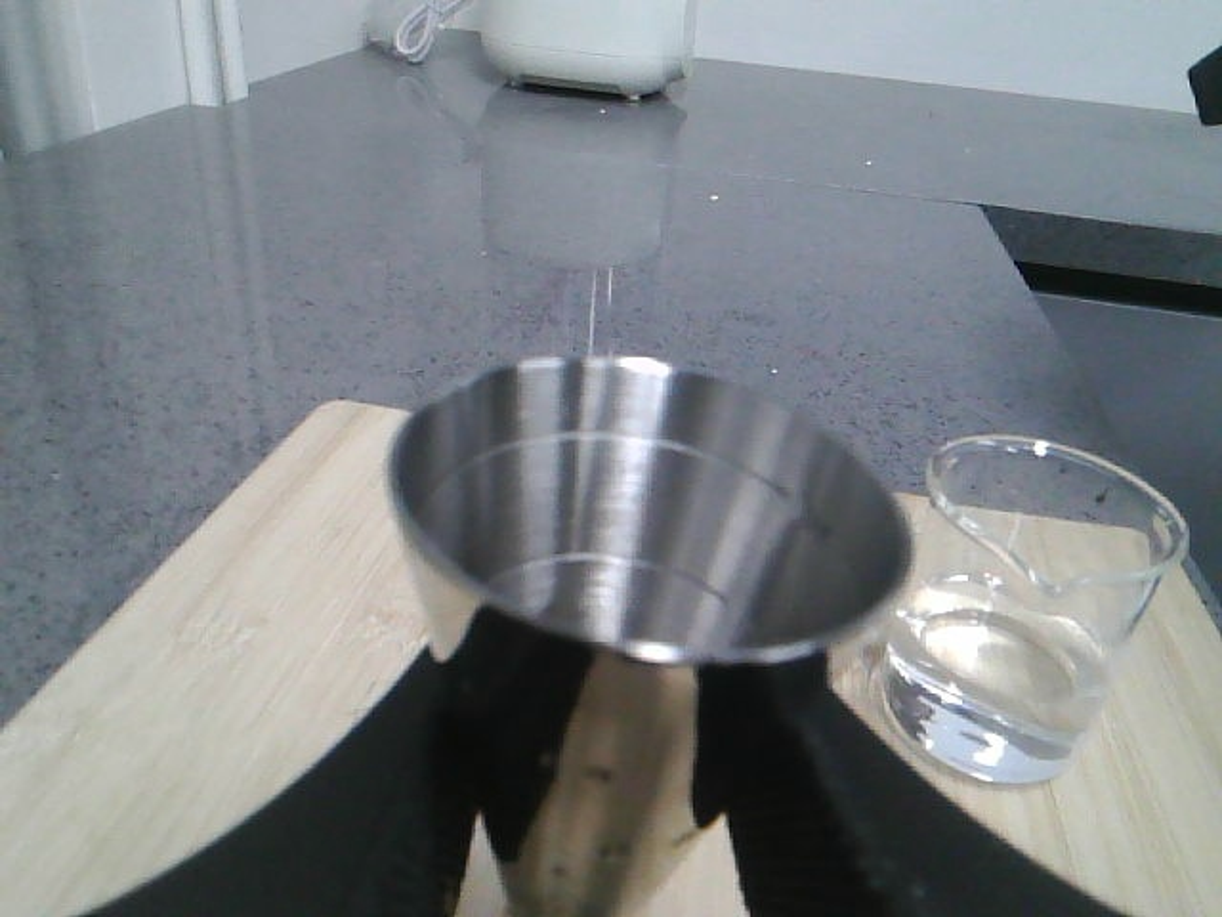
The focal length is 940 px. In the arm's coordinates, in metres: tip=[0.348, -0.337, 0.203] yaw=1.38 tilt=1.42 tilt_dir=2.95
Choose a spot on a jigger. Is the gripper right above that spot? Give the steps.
Jigger: pixel (634, 533)
Spot straight below the gripper: (608, 688)
Offset right in the image ≈ 0.003 m
Offset up in the image ≈ 0.013 m
Image right, in the arm's axes = (cos(yaw), sin(yaw)) = (cos(1.38), sin(1.38)) = (0.190, 0.982)
Image up, in the arm's axes = (-sin(yaw), cos(yaw)) = (-0.982, 0.190)
Move = offset right · image right + offset up · image up = 0.003 · (0.190, 0.982) + 0.013 · (-0.982, 0.190) = (-0.012, 0.005) m
Target = tip + move = (0.348, -0.337) + (-0.012, 0.005) = (0.336, -0.332) m
Distance to move = √((-0.012)² + 0.005²) = 0.013 m
Lined up (within 0.02 m)? 0.013 < 0.02, so yes
